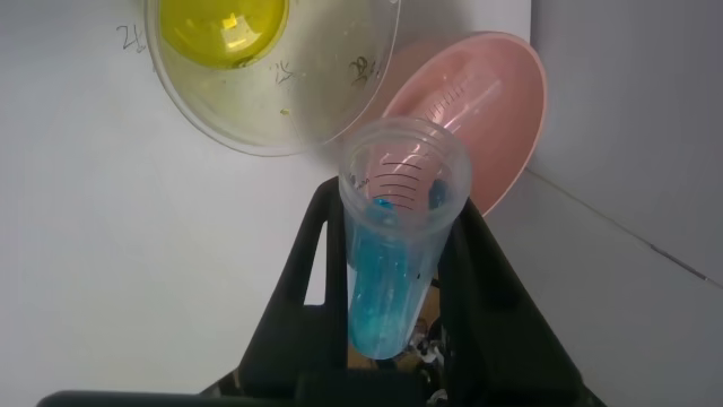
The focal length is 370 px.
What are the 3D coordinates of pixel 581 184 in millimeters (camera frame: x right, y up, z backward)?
(224, 23, -367)

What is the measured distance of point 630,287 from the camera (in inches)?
15.07

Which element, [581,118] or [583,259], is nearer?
[581,118]

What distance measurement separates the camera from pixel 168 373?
1.059 ft

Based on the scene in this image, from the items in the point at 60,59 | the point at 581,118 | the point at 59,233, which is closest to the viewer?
the point at 60,59

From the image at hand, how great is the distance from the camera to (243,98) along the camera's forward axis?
0.728 ft

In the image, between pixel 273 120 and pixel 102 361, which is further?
pixel 102 361

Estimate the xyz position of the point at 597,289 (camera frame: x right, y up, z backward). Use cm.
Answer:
(28.7, -9.9, -43.8)

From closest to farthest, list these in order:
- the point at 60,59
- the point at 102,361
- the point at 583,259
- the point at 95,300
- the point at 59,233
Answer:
the point at 60,59 → the point at 59,233 → the point at 95,300 → the point at 102,361 → the point at 583,259

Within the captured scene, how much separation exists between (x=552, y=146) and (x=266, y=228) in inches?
11.54

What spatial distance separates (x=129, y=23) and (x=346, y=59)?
0.399 ft

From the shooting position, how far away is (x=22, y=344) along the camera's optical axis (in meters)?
0.239

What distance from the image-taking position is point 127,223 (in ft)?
0.752

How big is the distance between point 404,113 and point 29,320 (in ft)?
0.943

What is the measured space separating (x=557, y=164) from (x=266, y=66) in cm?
30.9

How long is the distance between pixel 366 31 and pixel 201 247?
7.41 inches

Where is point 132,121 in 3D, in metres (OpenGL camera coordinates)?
(-0.123, 0.047, -0.199)

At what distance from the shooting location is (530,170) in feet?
1.394

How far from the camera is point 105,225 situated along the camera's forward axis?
8.77 inches

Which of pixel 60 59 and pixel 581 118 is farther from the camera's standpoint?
pixel 581 118

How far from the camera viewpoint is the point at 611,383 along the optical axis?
1.773 feet

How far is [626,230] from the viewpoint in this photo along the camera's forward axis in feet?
1.150

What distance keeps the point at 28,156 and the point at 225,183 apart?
100mm
